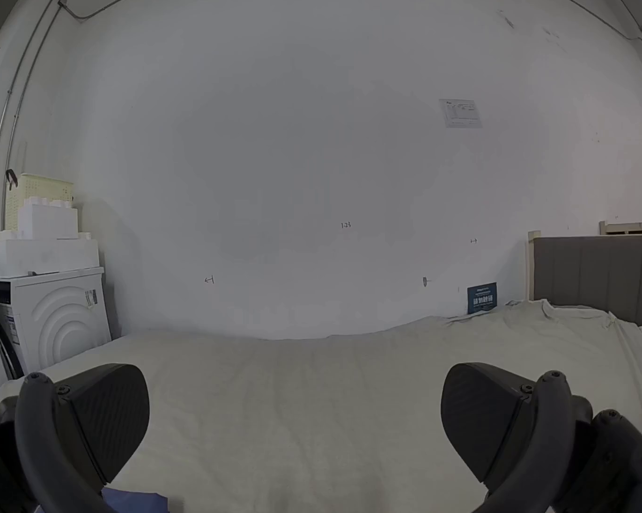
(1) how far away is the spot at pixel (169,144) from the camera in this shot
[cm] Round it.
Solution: 112 centimetres
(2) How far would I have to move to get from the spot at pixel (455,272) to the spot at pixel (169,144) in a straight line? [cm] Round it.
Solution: 154 centimetres
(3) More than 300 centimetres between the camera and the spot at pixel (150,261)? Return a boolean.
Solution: False
